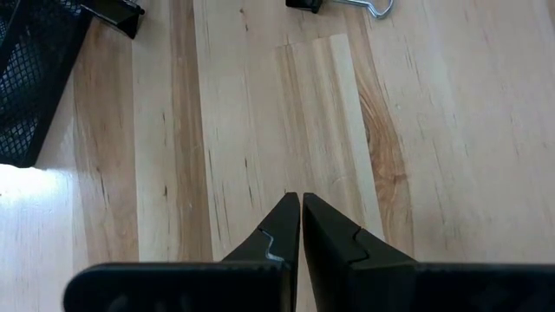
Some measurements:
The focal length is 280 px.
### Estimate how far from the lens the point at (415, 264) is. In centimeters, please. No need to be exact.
4 centimeters

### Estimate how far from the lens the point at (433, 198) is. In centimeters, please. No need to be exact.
14 centimeters

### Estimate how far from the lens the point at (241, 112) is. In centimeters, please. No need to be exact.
16 centimeters

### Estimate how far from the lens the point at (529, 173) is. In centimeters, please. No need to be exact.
13 centimeters

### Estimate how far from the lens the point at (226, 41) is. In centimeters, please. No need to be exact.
17 centimeters

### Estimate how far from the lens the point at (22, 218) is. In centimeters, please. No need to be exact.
18 centimeters

